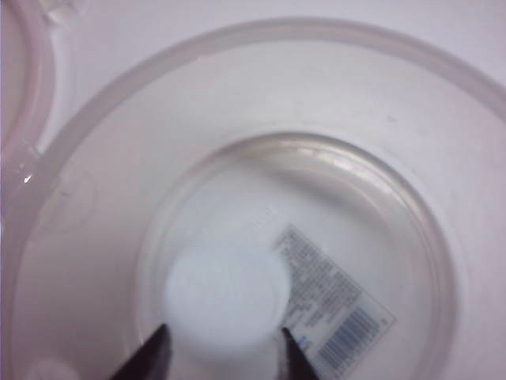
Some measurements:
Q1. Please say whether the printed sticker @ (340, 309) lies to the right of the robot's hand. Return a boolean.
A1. True

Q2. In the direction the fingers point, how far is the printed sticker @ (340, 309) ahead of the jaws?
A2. Approx. 0.042 m

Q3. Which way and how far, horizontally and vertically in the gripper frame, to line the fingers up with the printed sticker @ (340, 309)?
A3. 0.043 m right and 0.042 m down

